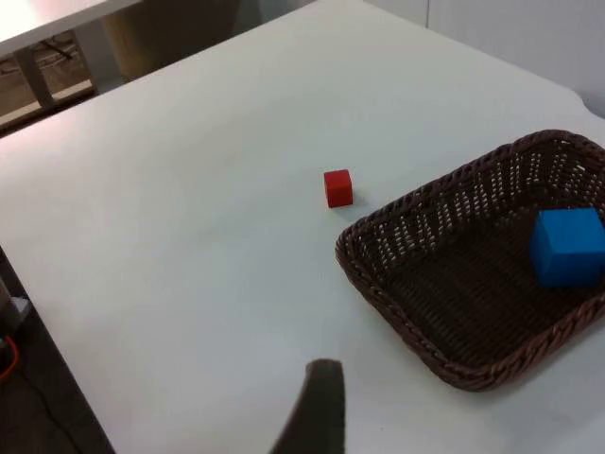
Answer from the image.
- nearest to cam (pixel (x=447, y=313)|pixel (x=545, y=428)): pixel (x=545, y=428)
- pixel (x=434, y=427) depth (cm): 46
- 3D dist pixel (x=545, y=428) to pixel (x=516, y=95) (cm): 47
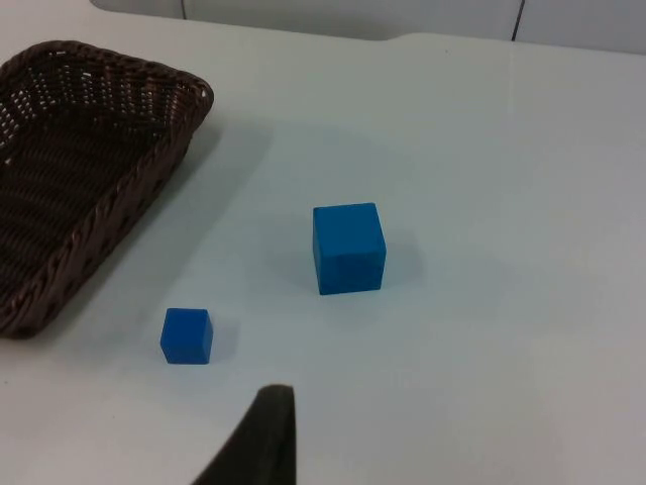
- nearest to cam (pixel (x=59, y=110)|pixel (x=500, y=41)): pixel (x=59, y=110)
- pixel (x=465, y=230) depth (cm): 53
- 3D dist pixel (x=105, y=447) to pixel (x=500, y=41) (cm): 61
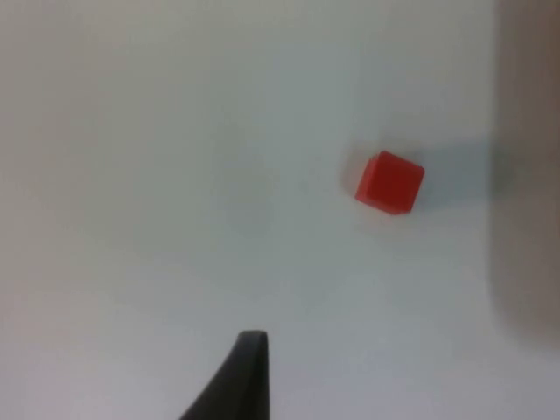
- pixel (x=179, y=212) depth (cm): 32
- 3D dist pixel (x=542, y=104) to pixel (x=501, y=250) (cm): 10
